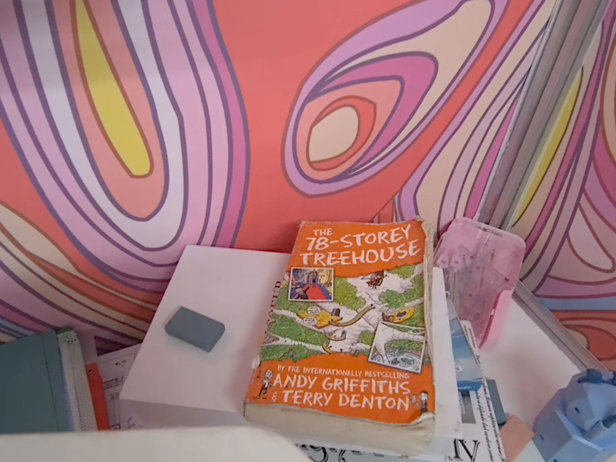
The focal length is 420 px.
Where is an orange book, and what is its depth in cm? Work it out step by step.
Location: (344, 377)
Edge pixels: (268, 315), (430, 340)
Size in pixels = √((430 − 268)² + (340 − 315)²) = 164 px
True size ≈ 12.8 cm
Distance = focal length × true size ÷ size in pixels = 420 × 12.8 ÷ 164 = 32.8 cm
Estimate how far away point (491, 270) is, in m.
0.552
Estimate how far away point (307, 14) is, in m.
0.348
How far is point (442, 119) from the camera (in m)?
0.479
